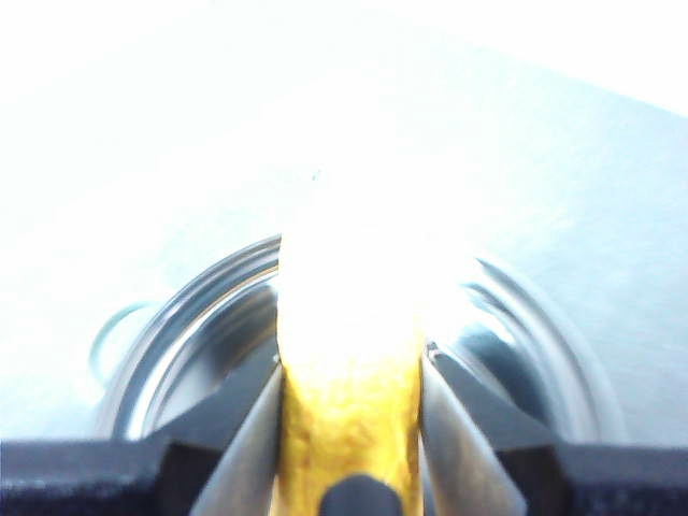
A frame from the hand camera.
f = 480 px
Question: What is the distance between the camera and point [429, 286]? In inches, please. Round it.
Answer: 10 inches.

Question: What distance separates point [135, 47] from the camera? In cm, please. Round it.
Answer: 61 centimetres.

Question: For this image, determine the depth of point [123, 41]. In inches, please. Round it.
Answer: 24 inches.

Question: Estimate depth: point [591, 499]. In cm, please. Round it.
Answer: 6 centimetres.

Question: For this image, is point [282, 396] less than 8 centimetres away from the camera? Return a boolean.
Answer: False

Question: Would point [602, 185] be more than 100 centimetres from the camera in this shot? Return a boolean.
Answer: False

